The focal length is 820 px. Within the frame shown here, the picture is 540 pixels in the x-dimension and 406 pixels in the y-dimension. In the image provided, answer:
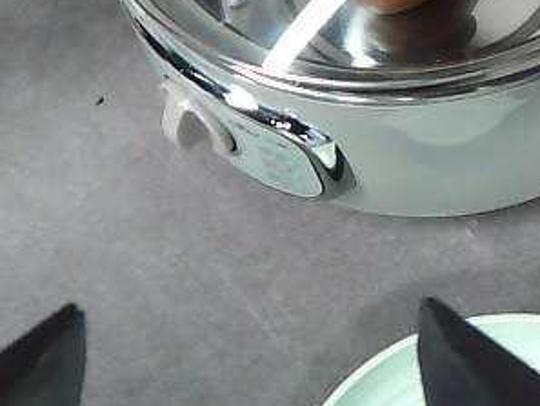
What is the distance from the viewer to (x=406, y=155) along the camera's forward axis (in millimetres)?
287

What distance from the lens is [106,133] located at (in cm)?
43.2

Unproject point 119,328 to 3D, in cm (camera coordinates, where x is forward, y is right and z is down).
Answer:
(39.6, -7.2, 5.9)

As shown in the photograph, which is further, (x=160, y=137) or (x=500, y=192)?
(x=160, y=137)

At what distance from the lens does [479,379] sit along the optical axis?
0.334 feet

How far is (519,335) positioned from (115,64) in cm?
24.8

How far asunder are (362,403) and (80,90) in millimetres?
224

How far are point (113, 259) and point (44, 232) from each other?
4.2cm

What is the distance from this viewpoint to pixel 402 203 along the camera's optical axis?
0.331 m

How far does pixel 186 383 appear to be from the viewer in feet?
1.252

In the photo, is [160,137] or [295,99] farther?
[160,137]

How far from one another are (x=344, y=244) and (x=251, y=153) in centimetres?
8.7

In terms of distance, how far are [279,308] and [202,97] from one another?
123 millimetres

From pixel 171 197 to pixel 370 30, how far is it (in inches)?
5.04

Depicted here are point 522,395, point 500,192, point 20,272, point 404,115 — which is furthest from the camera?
point 20,272

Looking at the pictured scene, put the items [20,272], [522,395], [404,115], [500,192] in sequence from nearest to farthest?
[522,395], [404,115], [500,192], [20,272]

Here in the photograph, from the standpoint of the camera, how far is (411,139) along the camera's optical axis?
276mm

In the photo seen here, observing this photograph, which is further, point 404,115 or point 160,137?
point 160,137

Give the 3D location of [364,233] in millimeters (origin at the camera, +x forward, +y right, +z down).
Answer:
(384, 44, 14)

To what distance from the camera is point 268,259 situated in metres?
0.391

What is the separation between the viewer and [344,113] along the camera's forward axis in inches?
10.48

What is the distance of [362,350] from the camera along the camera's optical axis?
14.50 inches

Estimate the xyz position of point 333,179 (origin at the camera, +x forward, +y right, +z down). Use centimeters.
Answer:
(31.4, 2.4, -0.9)
